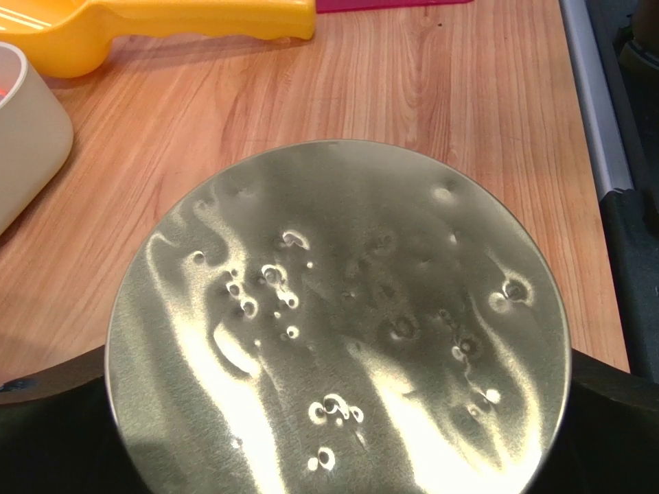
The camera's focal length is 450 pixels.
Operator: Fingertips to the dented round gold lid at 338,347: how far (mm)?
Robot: 76 mm
